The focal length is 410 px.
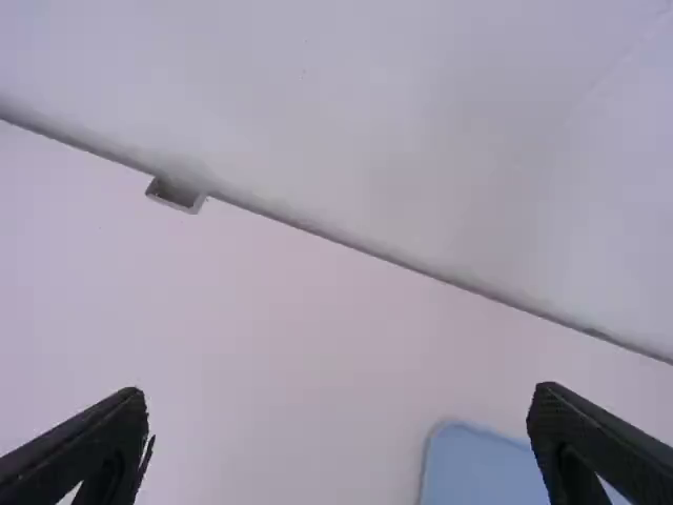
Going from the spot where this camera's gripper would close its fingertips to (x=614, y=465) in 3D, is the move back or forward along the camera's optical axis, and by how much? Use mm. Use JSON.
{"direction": "back", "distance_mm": 28}

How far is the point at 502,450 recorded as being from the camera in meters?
0.44

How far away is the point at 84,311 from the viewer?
0.41 metres

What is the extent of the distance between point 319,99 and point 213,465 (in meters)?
0.35

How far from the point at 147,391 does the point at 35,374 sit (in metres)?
0.10

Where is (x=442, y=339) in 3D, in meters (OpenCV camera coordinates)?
(0.124, 0.097, 0.490)

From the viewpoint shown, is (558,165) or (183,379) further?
(183,379)

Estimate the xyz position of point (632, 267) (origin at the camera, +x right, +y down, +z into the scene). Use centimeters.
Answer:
(32.2, 1.1, 44.6)

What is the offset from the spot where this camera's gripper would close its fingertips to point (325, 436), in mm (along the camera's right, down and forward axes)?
(-13, 143, 315)

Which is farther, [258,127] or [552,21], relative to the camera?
[258,127]

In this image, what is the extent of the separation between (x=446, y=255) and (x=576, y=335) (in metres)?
0.21

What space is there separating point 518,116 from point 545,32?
6.8 centimetres

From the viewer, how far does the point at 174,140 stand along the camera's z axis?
1.539 ft

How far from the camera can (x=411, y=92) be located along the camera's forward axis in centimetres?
34.1

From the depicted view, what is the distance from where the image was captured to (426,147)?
0.39 meters

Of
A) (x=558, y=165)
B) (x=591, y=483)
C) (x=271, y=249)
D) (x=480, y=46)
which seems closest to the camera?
(x=591, y=483)

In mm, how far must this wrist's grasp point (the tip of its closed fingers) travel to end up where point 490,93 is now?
308

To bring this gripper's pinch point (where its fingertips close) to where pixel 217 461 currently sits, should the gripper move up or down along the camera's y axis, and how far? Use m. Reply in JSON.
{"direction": "down", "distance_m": 0.154}

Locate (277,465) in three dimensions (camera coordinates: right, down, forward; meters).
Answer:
(-0.058, 0.197, 0.389)

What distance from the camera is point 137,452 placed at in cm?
9.1

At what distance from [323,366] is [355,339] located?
49 mm

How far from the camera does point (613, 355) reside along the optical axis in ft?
1.77

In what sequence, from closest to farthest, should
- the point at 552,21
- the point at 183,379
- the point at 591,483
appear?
the point at 591,483, the point at 552,21, the point at 183,379

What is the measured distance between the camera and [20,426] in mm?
355

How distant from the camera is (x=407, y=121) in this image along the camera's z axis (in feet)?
1.20

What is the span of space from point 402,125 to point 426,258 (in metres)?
0.20

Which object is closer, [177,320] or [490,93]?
[490,93]
